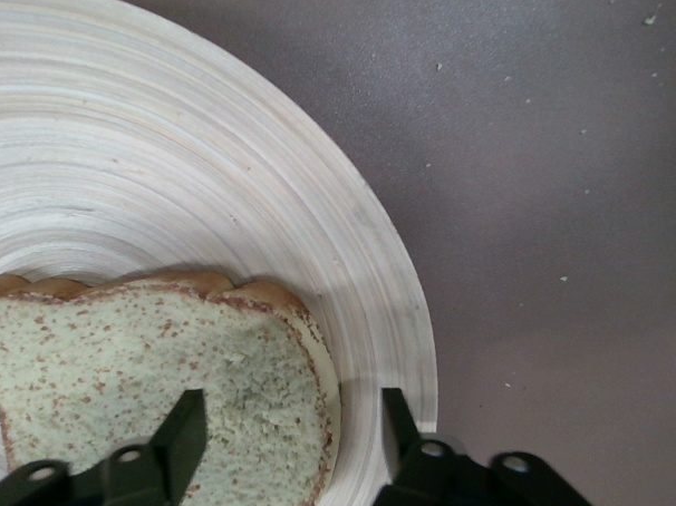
Is the plate at pixel [126, 149] to the right of the robot's fingers?
A) No B) Yes
Answer:
A)
gripper needs to line up with the bread at pixel [89, 367]. which way should it move sideways, left or right?
A) right B) left
Answer:
B)
So the gripper's too far from the bread at pixel [89, 367] — which way should it move in the image, up or down?
A) up B) down
Answer:
A)
Relative to the photo, should the plate at pixel [126, 149] be pushed down or up so it arrives at the bread at pixel [89, 367]?
A) down B) up
Answer:
A)
